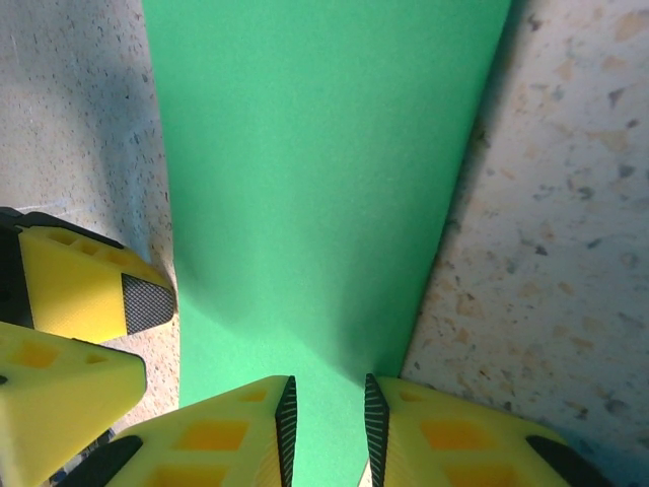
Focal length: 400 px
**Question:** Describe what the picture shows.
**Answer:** A close view from a gripper shows its yellow fingers near a long green sheet lying on a pale speckled surface, with more yellow and black finger-like parts at the left.

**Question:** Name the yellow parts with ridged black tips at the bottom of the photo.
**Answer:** They are the fingers of a gripper.

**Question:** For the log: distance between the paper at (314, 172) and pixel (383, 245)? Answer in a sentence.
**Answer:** That's roughly 2.4 centimeters.

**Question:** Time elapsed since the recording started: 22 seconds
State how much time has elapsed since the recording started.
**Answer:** 22 seconds have elapsed since the recording started.

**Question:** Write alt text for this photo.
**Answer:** Yellow and black gripper fingers are poised over a green sheet on a speckled surface.

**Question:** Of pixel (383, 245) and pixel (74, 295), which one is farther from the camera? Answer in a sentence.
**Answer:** It would be pixel (74, 295).

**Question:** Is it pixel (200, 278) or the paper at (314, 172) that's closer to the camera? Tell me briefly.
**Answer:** the paper at (314, 172)

